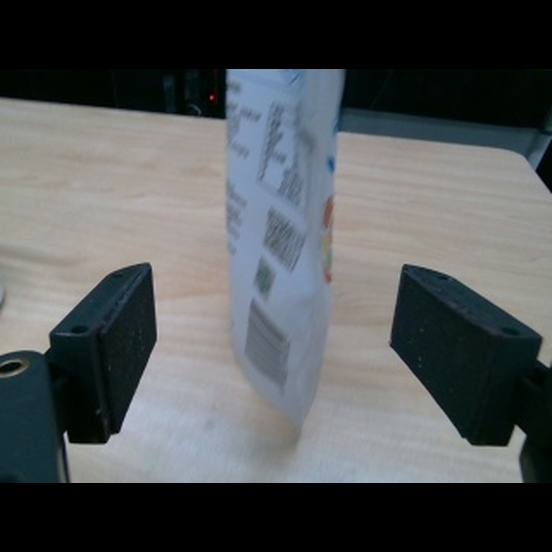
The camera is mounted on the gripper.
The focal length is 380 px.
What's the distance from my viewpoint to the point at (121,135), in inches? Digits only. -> 17.2
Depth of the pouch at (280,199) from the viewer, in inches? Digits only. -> 4.9
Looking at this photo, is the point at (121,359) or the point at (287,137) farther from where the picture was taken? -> point at (287,137)
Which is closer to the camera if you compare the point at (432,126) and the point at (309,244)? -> point at (309,244)
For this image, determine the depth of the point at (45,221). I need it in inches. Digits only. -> 10.8
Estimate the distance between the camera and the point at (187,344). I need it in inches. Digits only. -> 7.4
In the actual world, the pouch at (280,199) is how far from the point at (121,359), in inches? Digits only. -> 2.8
